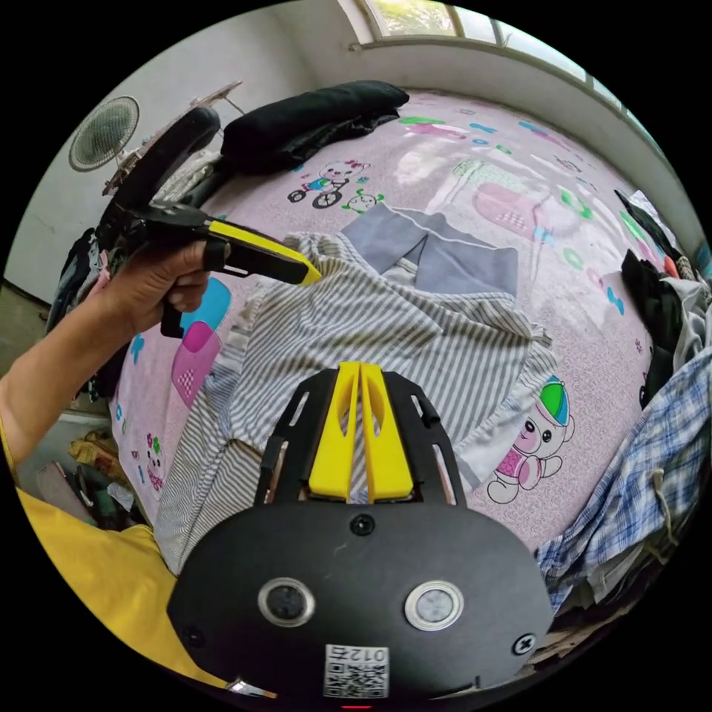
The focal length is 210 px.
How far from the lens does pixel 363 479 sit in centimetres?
17.4

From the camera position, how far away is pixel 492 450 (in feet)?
0.508

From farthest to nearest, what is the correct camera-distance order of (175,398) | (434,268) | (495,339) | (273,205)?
(273,205) → (175,398) → (434,268) → (495,339)

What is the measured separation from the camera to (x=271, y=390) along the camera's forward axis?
0.674ft

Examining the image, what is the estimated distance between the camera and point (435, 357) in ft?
0.619

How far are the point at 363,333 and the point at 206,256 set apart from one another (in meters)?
0.147

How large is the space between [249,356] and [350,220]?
23.7 centimetres

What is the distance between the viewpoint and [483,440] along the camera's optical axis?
157 millimetres

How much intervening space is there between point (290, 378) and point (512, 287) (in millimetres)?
263

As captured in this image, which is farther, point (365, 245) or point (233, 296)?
point (233, 296)

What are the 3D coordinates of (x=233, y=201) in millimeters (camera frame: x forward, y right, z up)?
(391, -323, 422)

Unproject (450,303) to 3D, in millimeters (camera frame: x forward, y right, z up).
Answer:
(191, 93, 58)

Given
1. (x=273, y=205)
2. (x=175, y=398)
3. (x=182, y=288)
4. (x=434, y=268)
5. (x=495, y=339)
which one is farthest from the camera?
(x=273, y=205)

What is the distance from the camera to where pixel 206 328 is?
0.938 ft

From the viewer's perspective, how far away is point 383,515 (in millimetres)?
46

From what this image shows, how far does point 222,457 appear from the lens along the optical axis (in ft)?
0.679

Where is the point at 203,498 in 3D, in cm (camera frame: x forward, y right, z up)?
(19.9, -20.7, -18.2)

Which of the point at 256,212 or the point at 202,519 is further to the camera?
the point at 256,212

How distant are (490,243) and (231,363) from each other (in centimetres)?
36.3

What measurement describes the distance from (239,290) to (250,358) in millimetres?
136

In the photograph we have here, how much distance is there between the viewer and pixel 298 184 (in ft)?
1.089

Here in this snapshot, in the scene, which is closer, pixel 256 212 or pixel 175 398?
pixel 175 398

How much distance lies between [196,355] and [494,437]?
411 millimetres
